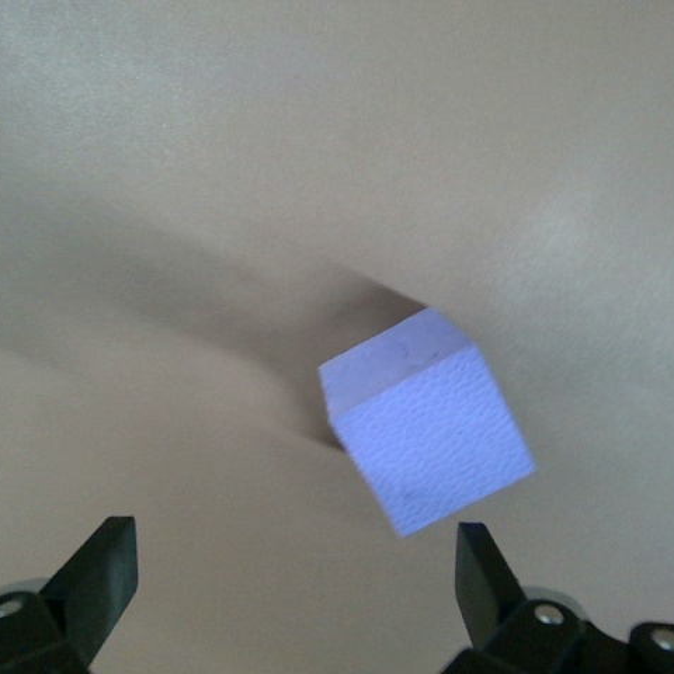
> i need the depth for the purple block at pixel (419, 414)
20.1 cm
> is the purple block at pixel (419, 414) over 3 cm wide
yep
